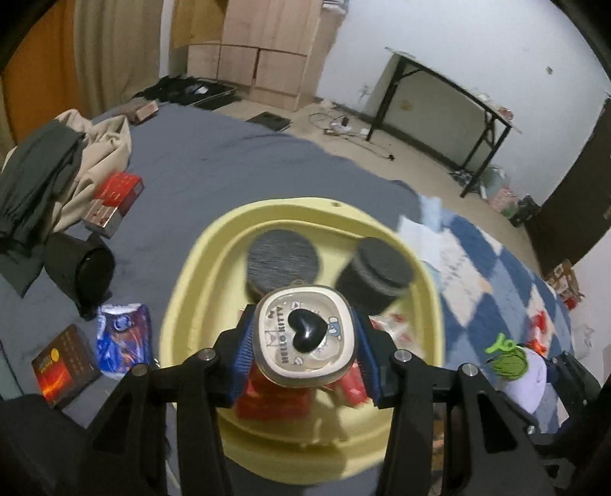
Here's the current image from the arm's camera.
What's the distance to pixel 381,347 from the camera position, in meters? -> 0.081 m
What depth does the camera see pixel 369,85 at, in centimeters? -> 154.4 cm
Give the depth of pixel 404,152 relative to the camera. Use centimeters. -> 161.4 cm
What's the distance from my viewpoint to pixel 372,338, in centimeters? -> 8.6 cm
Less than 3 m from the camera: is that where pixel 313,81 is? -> yes
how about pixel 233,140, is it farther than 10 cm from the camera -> yes
